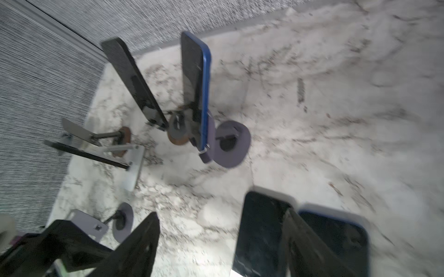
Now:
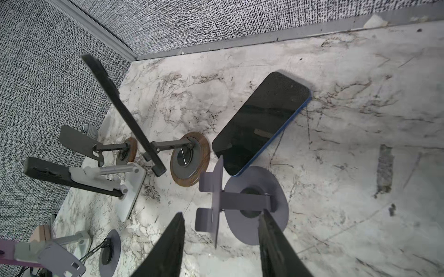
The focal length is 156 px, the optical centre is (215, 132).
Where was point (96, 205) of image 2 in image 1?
[97, 193]
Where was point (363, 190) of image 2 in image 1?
[292, 104]
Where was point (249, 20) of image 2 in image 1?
[213, 16]
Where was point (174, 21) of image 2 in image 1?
[150, 20]
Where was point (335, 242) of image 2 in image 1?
[281, 136]
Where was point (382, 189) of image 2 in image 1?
[300, 100]
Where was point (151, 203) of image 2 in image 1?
[155, 167]
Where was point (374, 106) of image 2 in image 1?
[293, 59]
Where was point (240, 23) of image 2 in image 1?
[207, 19]
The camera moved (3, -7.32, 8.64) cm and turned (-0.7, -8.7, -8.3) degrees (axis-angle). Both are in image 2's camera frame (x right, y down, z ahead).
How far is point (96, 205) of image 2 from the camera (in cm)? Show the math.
Same point in image 1: (97, 193)
Lens distortion: small, but non-square pixels can throw off triangulation
Depth ≈ 44.4 cm
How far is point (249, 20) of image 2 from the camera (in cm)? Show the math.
Same point in image 1: (213, 16)
Lens distortion: small, but non-square pixels can throw off triangulation
Depth ≈ 29.9 cm
